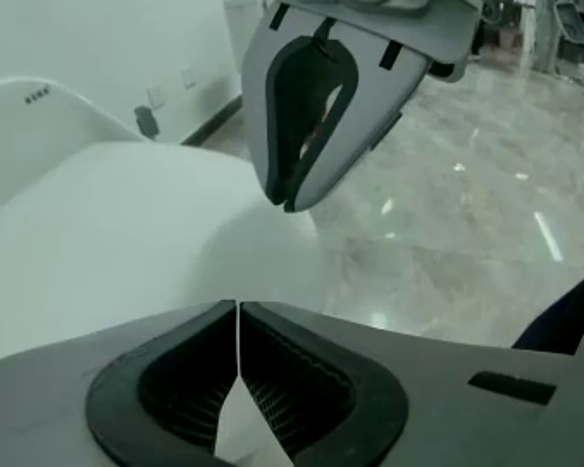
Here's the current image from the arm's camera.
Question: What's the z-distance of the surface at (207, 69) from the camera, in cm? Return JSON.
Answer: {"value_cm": 114.3}

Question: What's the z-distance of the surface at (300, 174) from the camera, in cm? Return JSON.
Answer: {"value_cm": 13.8}

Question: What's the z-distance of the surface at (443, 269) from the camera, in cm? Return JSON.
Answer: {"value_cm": 70.6}

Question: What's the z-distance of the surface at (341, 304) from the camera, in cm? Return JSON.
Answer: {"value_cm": 66.1}

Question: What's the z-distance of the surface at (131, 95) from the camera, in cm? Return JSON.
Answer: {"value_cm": 74.9}

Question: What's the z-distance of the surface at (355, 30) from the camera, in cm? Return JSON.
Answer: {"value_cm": 10.3}

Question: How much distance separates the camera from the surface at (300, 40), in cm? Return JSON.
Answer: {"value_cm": 11.7}

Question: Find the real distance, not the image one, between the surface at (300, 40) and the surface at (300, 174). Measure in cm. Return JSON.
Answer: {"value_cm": 7.4}

